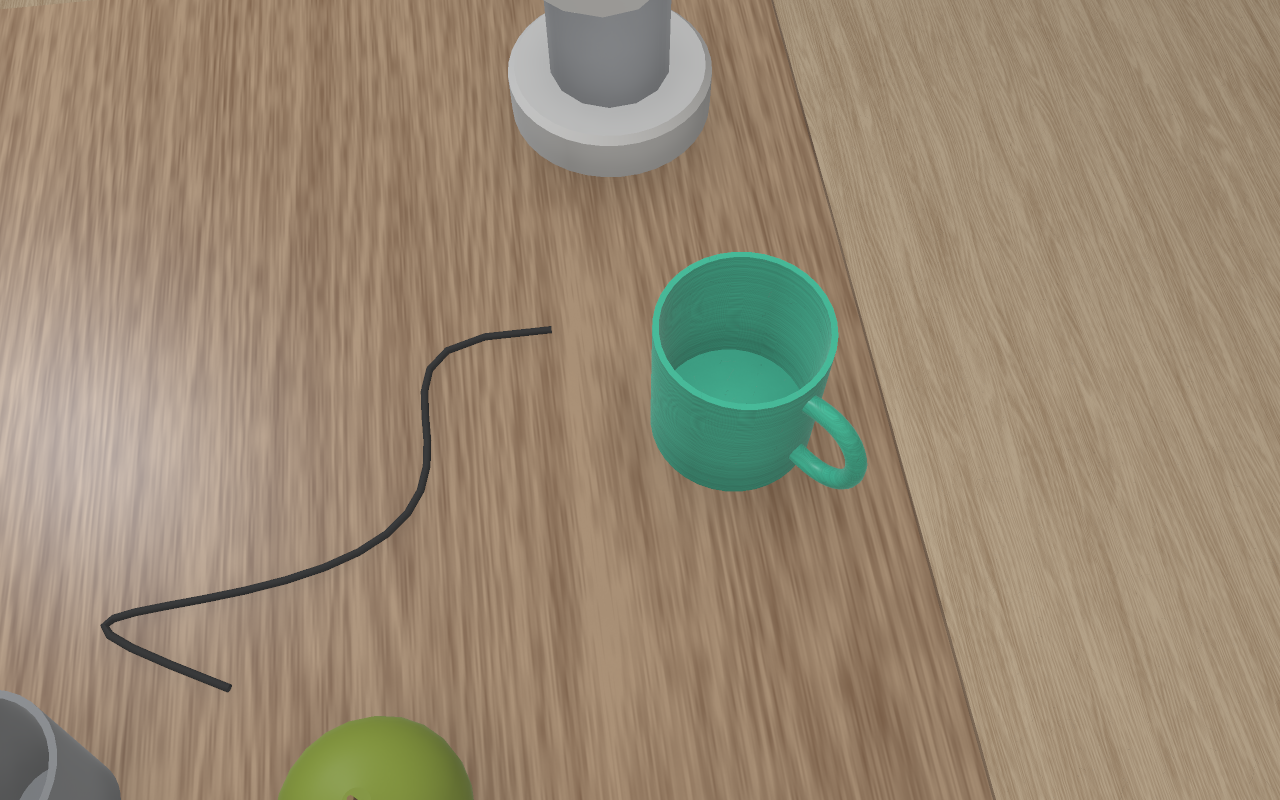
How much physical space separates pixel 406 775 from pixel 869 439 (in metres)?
0.284

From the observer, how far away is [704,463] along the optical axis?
0.541 m

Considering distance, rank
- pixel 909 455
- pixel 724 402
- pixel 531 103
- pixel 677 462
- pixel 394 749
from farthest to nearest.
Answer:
pixel 909 455 → pixel 531 103 → pixel 677 462 → pixel 724 402 → pixel 394 749

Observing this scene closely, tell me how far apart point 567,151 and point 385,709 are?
0.322 metres

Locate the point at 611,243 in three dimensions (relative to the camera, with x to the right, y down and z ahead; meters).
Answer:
(-0.016, -0.089, 0.636)

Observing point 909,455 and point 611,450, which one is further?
point 909,455

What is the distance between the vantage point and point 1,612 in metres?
0.533

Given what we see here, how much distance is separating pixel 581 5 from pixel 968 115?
1313 millimetres

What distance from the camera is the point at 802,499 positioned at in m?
0.561

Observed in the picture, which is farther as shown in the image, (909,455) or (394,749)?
(909,455)

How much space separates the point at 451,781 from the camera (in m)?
0.442

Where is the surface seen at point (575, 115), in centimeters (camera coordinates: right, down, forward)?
(-3.7, -16.2, 63.5)

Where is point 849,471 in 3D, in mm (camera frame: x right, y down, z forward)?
(95, 33, 508)

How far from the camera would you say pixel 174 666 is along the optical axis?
516 mm

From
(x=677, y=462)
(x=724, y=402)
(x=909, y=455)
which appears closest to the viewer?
(x=724, y=402)

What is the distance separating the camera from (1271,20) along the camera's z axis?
1826mm

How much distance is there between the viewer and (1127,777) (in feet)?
4.137

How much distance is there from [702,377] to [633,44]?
0.183m

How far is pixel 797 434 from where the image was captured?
1.733ft

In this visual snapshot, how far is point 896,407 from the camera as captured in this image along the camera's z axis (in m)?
1.485

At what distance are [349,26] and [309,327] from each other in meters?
0.228

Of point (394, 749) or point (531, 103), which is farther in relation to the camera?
point (531, 103)

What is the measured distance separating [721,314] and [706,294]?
2.4 cm
